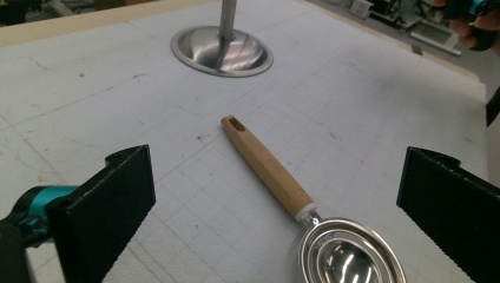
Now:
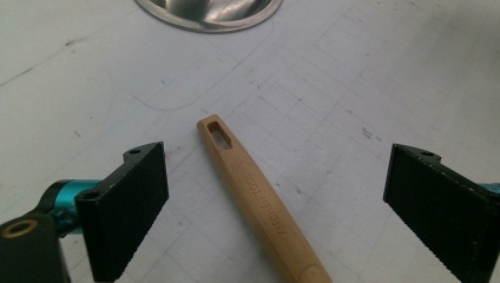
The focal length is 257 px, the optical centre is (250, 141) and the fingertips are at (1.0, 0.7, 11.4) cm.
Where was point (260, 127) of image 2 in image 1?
[261, 127]
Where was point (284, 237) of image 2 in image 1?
[285, 180]
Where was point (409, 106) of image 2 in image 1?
[361, 124]
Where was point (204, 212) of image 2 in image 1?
[227, 169]
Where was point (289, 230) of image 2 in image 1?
[287, 178]
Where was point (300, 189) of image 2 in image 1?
[290, 162]
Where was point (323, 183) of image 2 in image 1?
[305, 160]
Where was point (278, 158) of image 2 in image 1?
[275, 144]
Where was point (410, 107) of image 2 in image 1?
[362, 124]
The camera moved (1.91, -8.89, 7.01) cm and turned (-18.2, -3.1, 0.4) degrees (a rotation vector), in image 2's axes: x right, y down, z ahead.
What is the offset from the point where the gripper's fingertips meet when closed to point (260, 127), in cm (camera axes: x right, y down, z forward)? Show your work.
Same point in image 1: (261, 127)
Lens distortion: small
Without the rotation = (261, 127) rotated by (18.2, 3.1, -0.4) degrees = (276, 40)
Shift in y = 40 - 127 = -87 px
Pixels from centre = 40 - 141 = -101 px
Depth = (focal length * move down - pixels from centre * move ahead) / shift = (257 * (-8.89) - (-101) * 7.01) / (-87) = (-2284.73 - (-708.01)) / (-87) = -1576.72 / (-87) = 18.1 cm
Right of the camera = (x - centre x) * depth / focal length = (260 - 250) * 18.1 / 257 = 0.7 cm
Down from the camera = (y - centre y) * depth / focal length = (127 - 141) * 18.1 / 257 = -1.0 cm
Offset = (right, down, depth) - fingertips = (0.7, -1.0, 18.1) - (1.0, 0.7, 11.4) = (-0.3, -1.7, 6.7) cm
Would the fingertips close on that exact spot? no
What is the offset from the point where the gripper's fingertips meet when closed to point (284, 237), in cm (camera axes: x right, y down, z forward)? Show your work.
Same point in image 1: (285, 180)
Lens distortion: small
Without the rotation = (285, 180) rotated by (18.2, 3.1, -0.4) degrees = (300, 97)
Shift in y = 97 - 237 = -140 px
Pixels from centre = 97 - 141 = -44 px
Depth = (focal length * move down - pixels from centre * move ahead) / shift = (257 * (-8.89) - (-44) * 7.01) / (-140) = (-2284.73 - (-308.44)) / (-140) = -1976.29 / (-140) = 14.1 cm
Right of the camera = (x - centre x) * depth / focal length = (284 - 250) * 14.1 / 257 = 1.9 cm
Down from the camera = (y - centre y) * depth / focal length = (237 - 141) * 14.1 / 257 = 5.3 cm
Offset = (right, down, depth) - fingertips = (1.9, 5.3, 14.1) - (1.0, 0.7, 11.4) = (0.9, 4.6, 2.7) cm
Would the fingertips close on that exact spot? no
